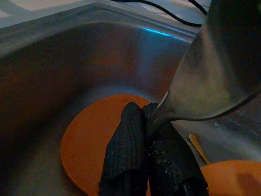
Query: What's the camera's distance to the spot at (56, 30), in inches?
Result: About 8.5 in from the camera.
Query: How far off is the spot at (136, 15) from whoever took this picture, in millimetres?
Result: The spot at (136, 15) sits about 315 mm away.
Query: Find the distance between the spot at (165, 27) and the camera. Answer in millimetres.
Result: 303 mm from the camera.
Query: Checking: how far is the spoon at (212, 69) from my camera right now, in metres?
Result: I'd estimate 0.059 m.
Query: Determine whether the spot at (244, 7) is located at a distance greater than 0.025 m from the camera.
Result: yes
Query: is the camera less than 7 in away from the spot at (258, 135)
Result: no
